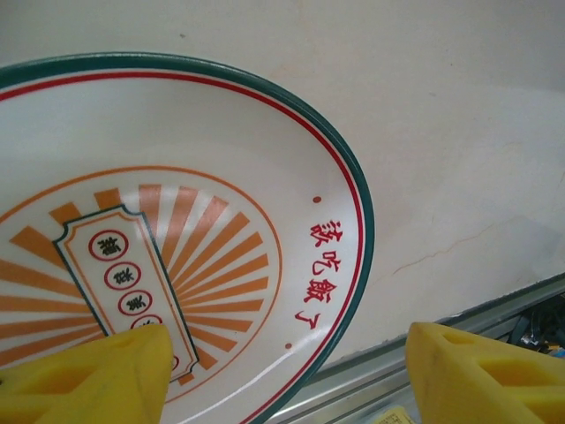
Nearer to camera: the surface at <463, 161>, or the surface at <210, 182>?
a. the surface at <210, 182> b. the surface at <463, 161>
a. the surface at <210, 182>
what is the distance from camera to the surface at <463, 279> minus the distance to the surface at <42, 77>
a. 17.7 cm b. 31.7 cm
a. 17.7 cm
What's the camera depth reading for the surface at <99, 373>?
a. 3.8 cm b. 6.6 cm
b. 6.6 cm
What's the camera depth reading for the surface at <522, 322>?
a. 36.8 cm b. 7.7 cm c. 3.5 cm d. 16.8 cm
a. 36.8 cm
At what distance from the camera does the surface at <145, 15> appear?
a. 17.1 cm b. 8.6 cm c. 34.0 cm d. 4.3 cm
b. 8.6 cm
